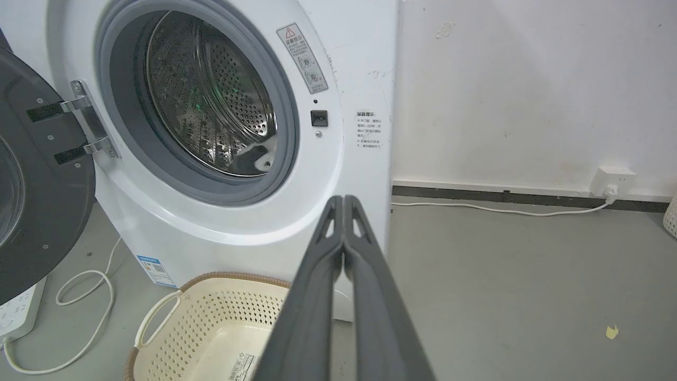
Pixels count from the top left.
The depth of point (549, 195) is 838 mm.
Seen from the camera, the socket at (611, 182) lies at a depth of 753 mm.
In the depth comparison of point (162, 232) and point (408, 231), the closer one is point (162, 232).
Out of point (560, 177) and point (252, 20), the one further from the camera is point (560, 177).
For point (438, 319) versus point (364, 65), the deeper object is point (438, 319).
